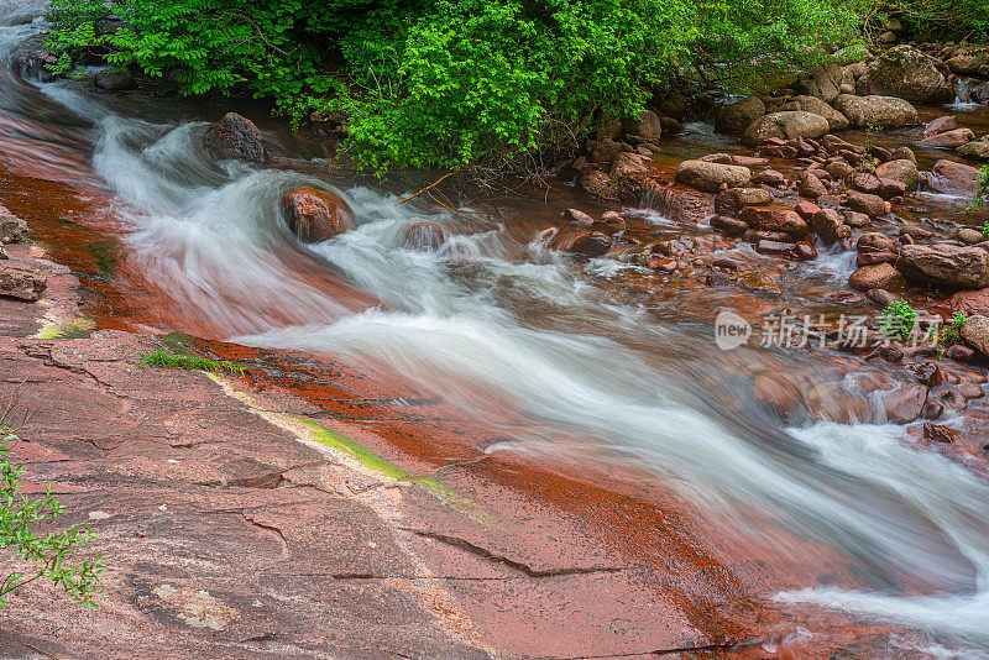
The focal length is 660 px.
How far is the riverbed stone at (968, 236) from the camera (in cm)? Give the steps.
Edges: (956, 238), (985, 238)
Real size ≈ 34.1 cm
Apparent size = 985 - 956 = 29 px
Distance = focal length × real size / apparent size = 660 × 34.1 / 29 = 776.1 cm
